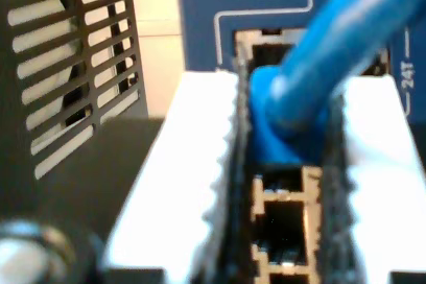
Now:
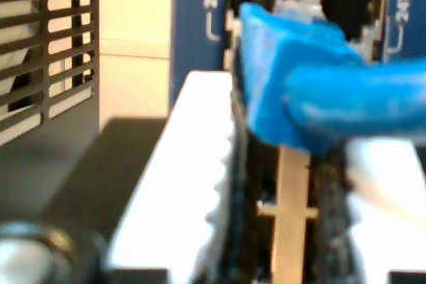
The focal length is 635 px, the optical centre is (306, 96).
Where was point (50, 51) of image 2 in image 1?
[94, 64]
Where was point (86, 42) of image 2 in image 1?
[126, 47]
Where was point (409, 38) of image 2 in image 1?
[416, 104]
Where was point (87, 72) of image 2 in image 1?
[131, 76]
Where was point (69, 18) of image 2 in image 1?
[107, 28]
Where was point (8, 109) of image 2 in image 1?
[62, 126]
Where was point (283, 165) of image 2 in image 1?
[308, 233]
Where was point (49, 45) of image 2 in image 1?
[92, 58]
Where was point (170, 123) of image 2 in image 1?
on the gripper
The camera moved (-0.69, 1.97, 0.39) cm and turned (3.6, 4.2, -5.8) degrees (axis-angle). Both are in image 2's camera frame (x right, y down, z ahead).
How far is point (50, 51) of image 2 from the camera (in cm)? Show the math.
Same point in image 1: (94, 64)
Lens distortion: small
Without the rotation = (94, 64) rotated by (-3.6, -4.2, 5.8) degrees = (44, 79)
Shift in y = 79 - 51 = 28 px
Pixels from centre = 79 - 96 = -17 px
Depth = (focal length · move down - pixels from centre · move ahead) / shift = (635 · 1.97 - (-17) · 0.39) / 28 = (1250.95 - (-6.63)) / 28 = 1257.58 / 28 = 44.9 cm
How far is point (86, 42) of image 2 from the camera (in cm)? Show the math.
Same point in image 1: (126, 47)
Lens distortion: small
Without the rotation = (126, 47) rotated by (-3.6, -4.2, 5.8) degrees = (79, 66)
Shift in y = 66 - 42 = 24 px
Pixels from centre = 66 - 96 = -30 px
Depth = (focal length · move down - pixels from centre · move ahead) / shift = (635 · 1.97 - (-30) · 0.39) / 24 = (1250.95 - (-11.7)) / 24 = 1262.65 / 24 = 52.6 cm
